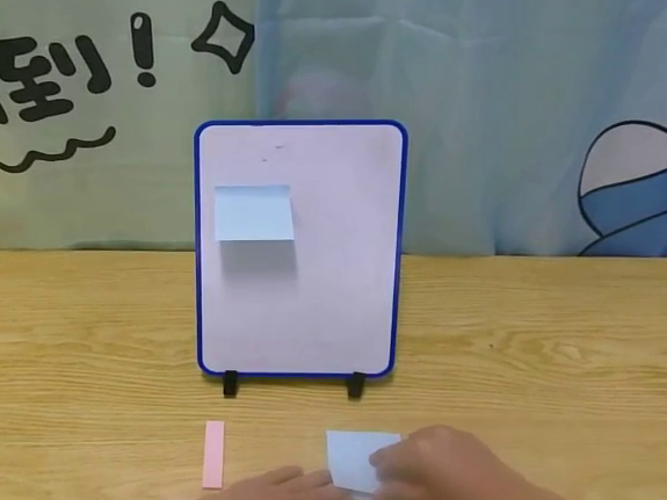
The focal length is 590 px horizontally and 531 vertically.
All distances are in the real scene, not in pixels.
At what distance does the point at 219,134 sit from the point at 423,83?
21.9 cm

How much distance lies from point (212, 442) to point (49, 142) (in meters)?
0.407

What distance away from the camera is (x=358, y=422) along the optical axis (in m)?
0.640

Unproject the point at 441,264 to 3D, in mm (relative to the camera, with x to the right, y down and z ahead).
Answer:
(142, 22, 836)

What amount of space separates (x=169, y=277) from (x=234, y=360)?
7.75 inches

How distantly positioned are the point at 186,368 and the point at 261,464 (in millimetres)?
148

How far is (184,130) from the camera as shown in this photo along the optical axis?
2.165ft

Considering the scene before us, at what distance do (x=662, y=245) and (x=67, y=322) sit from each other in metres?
0.787

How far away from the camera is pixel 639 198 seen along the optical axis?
810 mm

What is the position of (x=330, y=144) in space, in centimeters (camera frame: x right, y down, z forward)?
(-0.5, -11.6, 60.0)

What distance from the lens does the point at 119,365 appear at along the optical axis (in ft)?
2.147

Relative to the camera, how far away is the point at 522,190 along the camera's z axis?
2.525 ft

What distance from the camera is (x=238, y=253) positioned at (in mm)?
614

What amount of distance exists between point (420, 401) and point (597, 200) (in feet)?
1.227

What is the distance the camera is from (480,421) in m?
0.652

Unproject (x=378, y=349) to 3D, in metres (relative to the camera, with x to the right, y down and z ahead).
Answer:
(0.046, 0.119, 0.649)

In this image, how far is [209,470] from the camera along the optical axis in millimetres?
578

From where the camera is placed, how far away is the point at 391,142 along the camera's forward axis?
60.5 centimetres
